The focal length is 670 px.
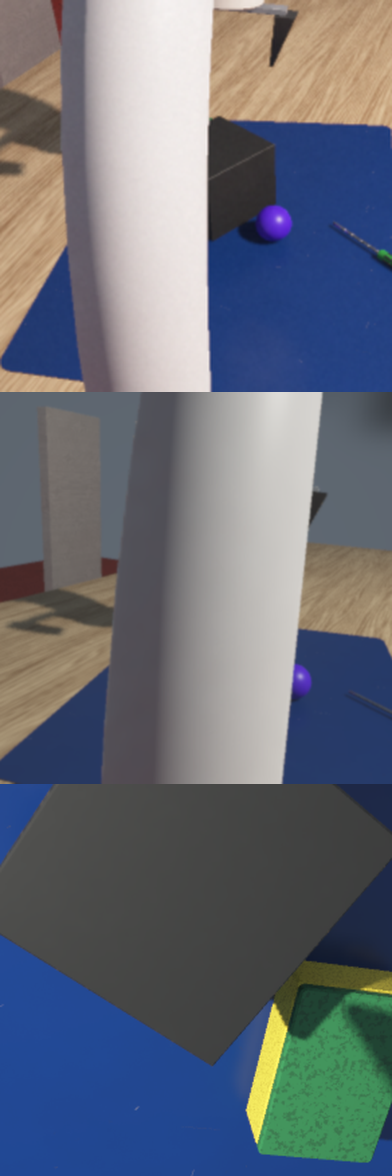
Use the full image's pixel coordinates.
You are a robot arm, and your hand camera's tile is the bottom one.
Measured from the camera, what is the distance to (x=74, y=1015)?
1.052ft

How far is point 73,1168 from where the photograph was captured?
35.8cm

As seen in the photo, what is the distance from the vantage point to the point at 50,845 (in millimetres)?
201

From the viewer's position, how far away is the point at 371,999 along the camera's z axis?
294 mm

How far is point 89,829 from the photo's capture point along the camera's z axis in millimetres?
200

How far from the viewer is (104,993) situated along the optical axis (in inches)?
8.77

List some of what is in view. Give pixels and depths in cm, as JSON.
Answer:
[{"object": "sponge", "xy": [332, 1062], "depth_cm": 30.5}, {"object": "box", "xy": [184, 859], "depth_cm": 20.7}]

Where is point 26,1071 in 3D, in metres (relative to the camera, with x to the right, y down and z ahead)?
(-0.085, 0.046, 0.330)

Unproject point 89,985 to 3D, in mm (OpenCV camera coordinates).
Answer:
(-35, 2, 221)

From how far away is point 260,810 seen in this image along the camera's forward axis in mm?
204

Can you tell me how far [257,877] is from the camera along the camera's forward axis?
0.696 ft
